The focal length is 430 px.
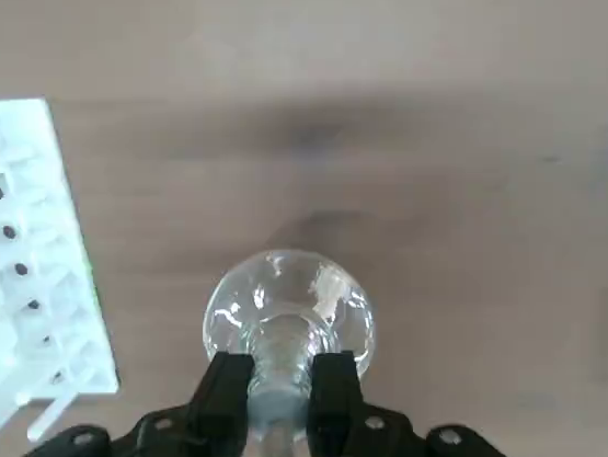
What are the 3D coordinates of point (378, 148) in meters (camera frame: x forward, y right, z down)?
(0.265, 0.047, -0.050)

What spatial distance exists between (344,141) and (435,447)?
0.203 metres

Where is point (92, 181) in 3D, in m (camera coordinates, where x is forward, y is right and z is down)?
(0.279, -0.138, -0.031)

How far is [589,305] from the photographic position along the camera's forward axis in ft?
0.962

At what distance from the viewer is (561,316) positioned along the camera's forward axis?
0.297 meters

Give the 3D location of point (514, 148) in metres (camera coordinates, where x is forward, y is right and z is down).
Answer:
(0.261, 0.131, -0.050)

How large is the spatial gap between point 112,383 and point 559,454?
36.5 centimetres

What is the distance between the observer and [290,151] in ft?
0.879

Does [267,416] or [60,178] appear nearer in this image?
[267,416]

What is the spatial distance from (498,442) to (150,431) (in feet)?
1.095

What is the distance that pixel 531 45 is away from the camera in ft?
0.795

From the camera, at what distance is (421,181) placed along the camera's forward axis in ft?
0.887

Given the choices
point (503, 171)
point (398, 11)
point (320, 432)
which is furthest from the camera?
point (503, 171)

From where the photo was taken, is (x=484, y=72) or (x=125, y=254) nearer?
(x=484, y=72)

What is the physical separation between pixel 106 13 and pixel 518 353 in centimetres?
35.4

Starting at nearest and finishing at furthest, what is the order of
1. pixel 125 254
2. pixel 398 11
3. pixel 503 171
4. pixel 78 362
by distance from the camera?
pixel 398 11
pixel 503 171
pixel 125 254
pixel 78 362

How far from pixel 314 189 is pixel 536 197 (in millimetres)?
143

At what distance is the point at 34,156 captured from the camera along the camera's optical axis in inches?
10.64

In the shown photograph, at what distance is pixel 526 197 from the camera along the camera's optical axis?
0.271 metres

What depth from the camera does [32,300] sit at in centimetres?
30.0

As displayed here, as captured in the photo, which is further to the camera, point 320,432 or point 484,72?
point 484,72

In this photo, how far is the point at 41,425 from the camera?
0.273 meters
